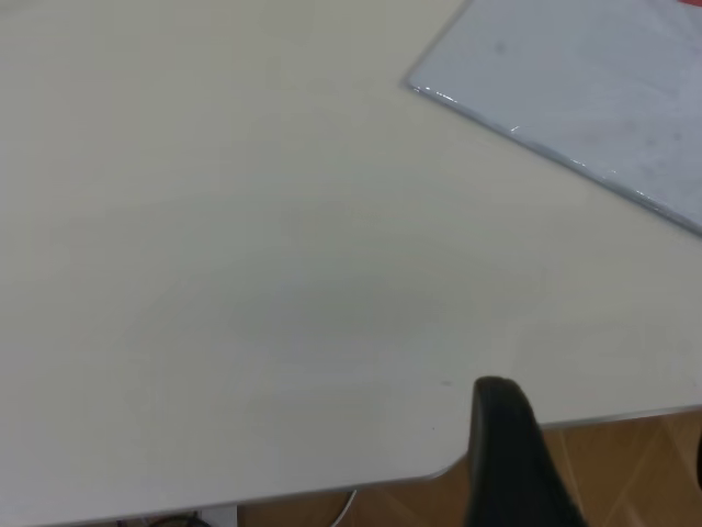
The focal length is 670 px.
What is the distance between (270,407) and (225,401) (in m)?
0.03

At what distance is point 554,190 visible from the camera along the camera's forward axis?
54.9 centimetres

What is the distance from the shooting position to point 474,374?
1.582 ft

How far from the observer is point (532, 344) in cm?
49.2

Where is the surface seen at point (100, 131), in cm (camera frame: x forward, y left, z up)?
(57.5, 21.9, 11.9)

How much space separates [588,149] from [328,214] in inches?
8.78

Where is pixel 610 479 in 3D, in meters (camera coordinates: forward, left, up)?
(1.272, -0.472, -0.390)

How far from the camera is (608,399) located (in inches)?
18.67

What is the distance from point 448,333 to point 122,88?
0.36 m

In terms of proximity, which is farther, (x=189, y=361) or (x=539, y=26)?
(x=539, y=26)

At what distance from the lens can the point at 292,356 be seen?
0.49 metres

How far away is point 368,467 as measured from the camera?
455 millimetres

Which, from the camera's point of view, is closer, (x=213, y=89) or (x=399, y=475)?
(x=399, y=475)

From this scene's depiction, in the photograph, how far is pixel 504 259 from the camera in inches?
20.56

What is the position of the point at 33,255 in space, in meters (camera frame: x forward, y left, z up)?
(0.523, 0.250, 0.013)

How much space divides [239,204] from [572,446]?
0.98 metres

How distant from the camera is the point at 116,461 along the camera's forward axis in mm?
456

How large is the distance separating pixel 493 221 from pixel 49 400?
354 millimetres

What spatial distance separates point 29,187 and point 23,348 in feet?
0.46

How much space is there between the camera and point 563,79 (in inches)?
23.38
